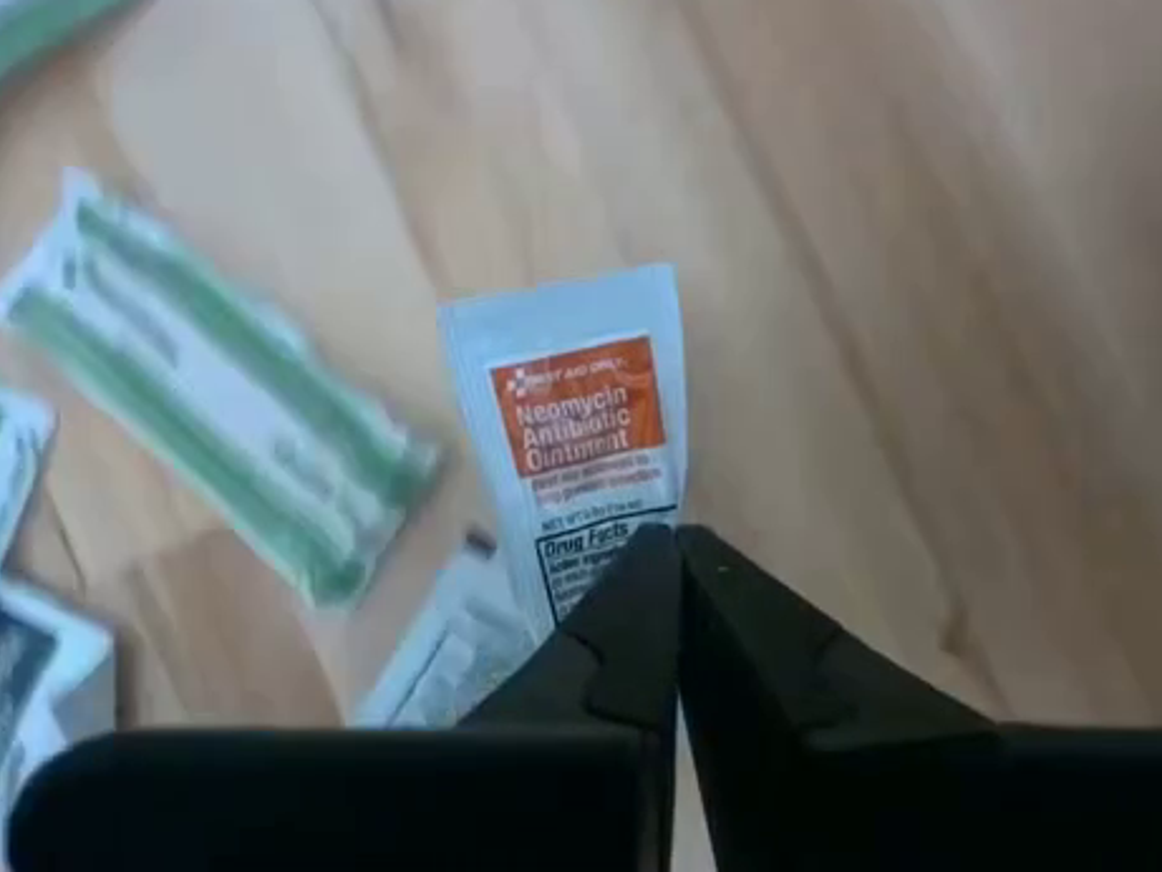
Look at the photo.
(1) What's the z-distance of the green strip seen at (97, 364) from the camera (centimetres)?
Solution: 14.2
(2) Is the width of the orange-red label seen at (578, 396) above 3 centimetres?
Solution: no
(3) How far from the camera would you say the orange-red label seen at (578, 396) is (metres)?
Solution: 0.118
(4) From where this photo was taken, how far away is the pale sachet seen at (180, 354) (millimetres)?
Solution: 139
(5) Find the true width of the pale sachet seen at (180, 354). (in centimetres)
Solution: 3.3
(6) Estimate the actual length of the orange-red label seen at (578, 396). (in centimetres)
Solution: 2.3
